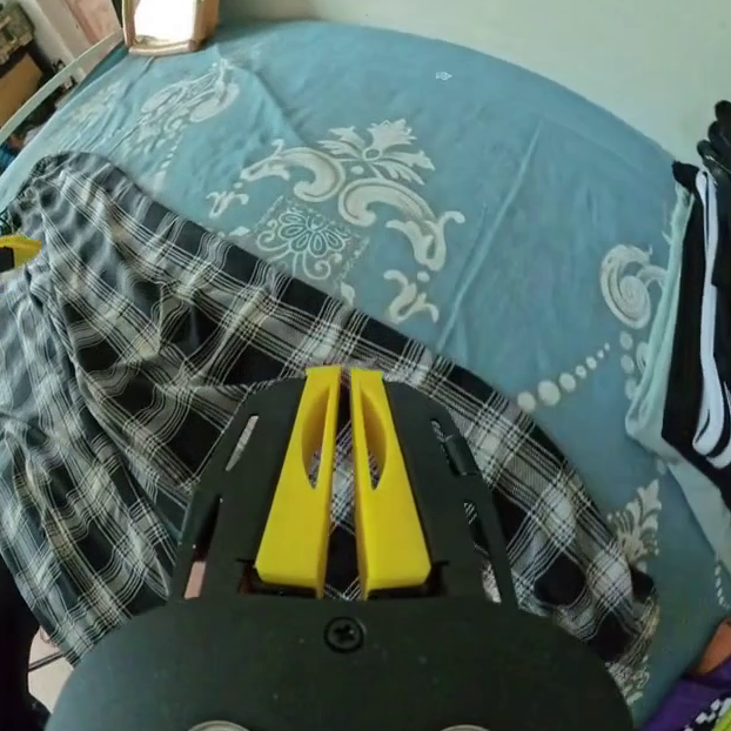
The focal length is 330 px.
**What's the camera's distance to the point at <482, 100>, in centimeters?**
31.6 cm

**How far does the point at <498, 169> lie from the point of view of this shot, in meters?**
0.284 m

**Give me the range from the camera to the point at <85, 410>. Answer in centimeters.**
23.3 cm

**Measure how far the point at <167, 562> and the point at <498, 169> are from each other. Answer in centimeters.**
45.1 cm

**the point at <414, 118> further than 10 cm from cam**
yes

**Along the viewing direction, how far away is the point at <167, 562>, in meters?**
0.192 m

